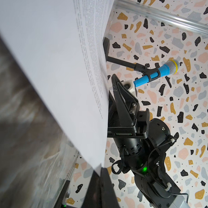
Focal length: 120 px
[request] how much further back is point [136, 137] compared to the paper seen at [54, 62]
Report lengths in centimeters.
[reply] 14.4cm farther.
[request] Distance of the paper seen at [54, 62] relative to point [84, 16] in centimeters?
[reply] Roughly 5.0cm in a straight line.
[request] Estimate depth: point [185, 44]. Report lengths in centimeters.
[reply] 64.1cm from the camera.
